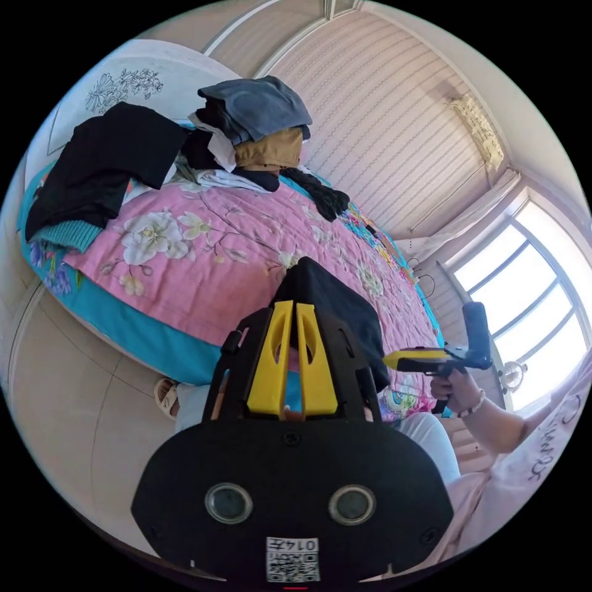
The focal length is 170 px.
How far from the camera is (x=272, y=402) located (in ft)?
0.20

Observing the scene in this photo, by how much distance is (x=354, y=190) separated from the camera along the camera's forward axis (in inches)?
68.47

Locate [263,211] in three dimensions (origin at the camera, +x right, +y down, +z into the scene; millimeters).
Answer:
(-102, -263, 460)

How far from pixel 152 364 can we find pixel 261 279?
242 mm

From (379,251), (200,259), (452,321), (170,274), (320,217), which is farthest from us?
(452,321)

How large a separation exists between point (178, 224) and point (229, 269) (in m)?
0.14

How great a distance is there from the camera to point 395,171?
146.9 cm

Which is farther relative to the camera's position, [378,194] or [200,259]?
[378,194]

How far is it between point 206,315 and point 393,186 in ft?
7.67

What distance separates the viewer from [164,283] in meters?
0.21

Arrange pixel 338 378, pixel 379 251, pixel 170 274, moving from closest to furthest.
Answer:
pixel 338 378 < pixel 170 274 < pixel 379 251

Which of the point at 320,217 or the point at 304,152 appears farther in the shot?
the point at 304,152

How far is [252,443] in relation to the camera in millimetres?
44

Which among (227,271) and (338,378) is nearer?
(338,378)

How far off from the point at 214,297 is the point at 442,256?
2.64 m

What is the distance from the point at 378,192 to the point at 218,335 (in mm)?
2277

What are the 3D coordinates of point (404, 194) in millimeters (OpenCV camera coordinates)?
(1311, -1321, 1647)

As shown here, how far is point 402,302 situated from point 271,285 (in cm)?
76.6

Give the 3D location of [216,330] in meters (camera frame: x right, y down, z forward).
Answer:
(-0.122, 0.042, 0.240)

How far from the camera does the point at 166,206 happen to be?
0.828 feet

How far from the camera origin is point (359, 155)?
1.42m

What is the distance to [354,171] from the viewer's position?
5.163 ft

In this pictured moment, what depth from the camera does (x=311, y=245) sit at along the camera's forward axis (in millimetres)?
525
